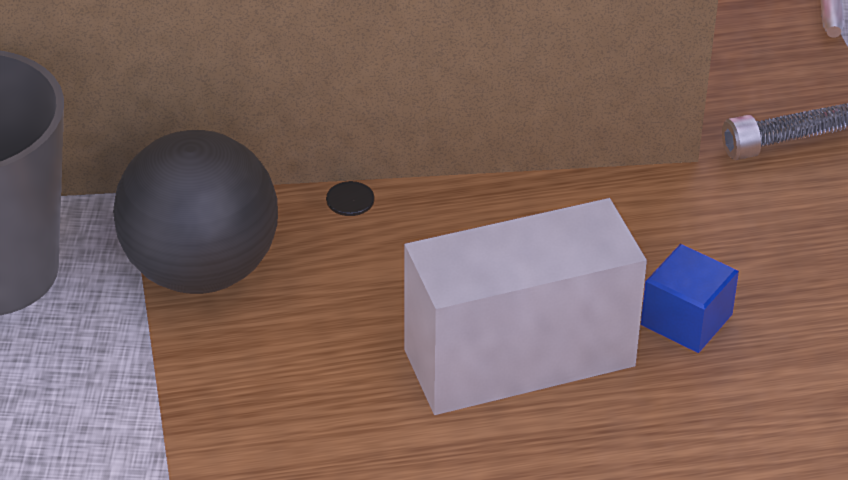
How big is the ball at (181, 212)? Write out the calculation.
True size ≈ 6.5 cm
Edges: (113, 212), (277, 212)
Size in pixels = 277 - 113 = 164 px
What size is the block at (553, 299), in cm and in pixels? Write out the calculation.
True size ≈ 9.7 cm
Edges: (405, 332), (644, 279)
Size in pixels = √((644 - 405)² + (332 - 279)²) = 245 px
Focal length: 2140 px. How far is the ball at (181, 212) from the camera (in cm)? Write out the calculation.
Distance = focal length × true size / size in pixels = 2140 × 6.5 / 164 = 84.8 cm
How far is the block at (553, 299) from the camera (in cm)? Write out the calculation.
Distance = focal length × true size / size in pixels = 2140 × 9.7 / 245 = 84.7 cm
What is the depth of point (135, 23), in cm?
86.8
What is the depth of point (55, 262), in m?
0.883
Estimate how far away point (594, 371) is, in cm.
84.9
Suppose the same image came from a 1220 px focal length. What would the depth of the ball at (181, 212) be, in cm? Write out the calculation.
Distance = focal length × true size / size in pixels = 1220 × 6.5 / 164 = 48.4 cm
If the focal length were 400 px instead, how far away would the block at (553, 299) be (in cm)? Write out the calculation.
Distance = focal length × true size / size in pixels = 400 × 9.7 / 245 = 15.8 cm
